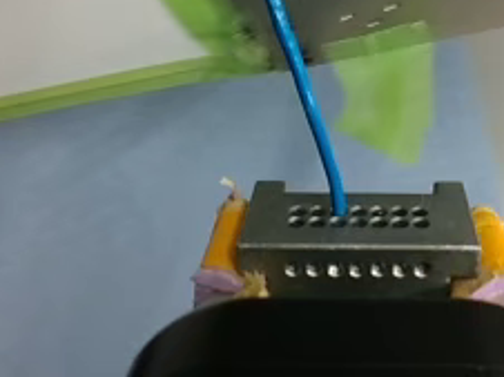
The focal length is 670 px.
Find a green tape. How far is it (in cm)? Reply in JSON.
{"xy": [382, 59], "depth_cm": 46.0}
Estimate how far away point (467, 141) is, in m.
0.62
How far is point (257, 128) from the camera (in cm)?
63.8
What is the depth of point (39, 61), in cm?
51.3
